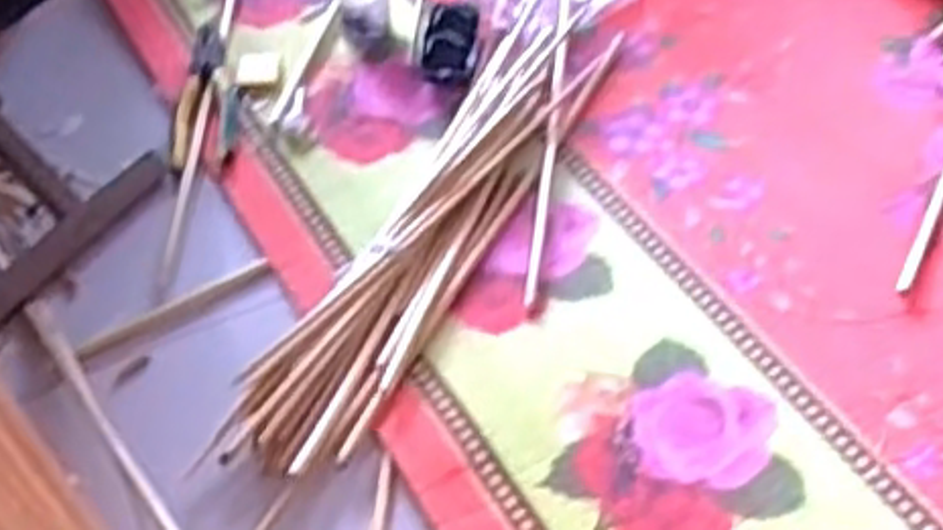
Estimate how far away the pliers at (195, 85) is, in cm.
120.3
